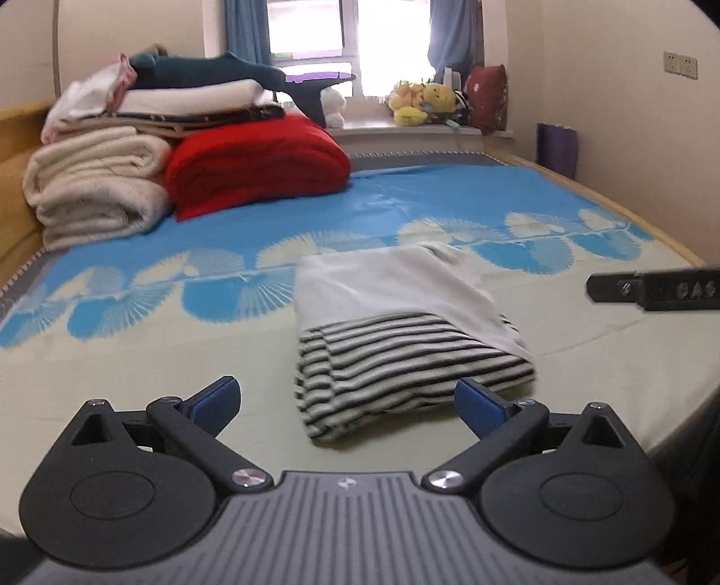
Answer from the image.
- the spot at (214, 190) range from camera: 920 mm
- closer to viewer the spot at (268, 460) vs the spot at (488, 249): the spot at (268, 460)
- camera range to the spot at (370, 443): 341 mm
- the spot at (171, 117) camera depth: 819 mm
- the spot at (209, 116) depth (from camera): 861 mm
